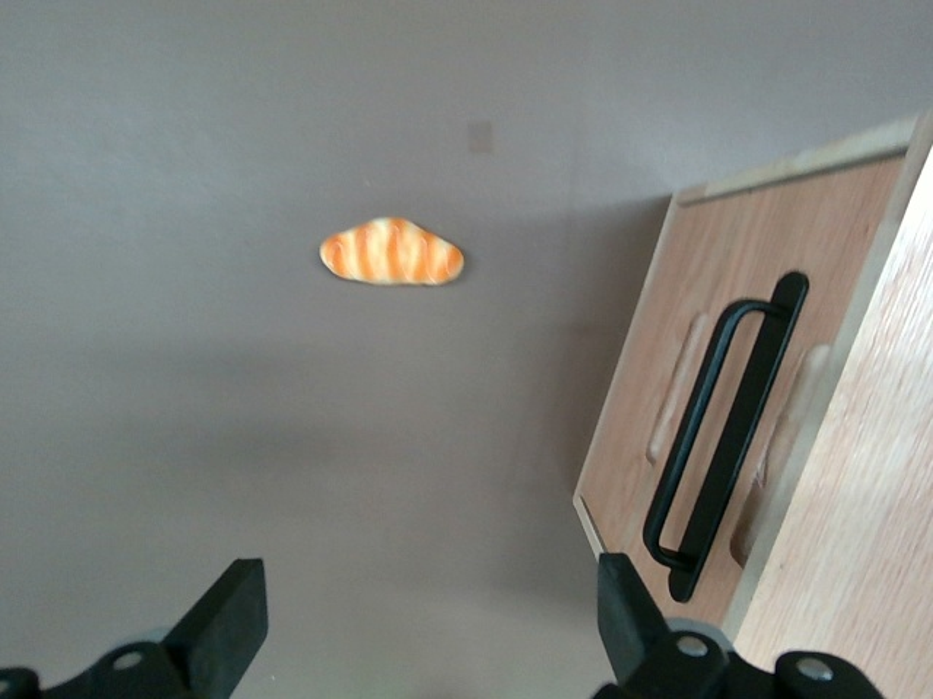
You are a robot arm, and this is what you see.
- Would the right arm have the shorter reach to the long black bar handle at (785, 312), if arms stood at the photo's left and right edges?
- Yes
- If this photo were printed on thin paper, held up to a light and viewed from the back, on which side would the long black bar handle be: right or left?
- Left
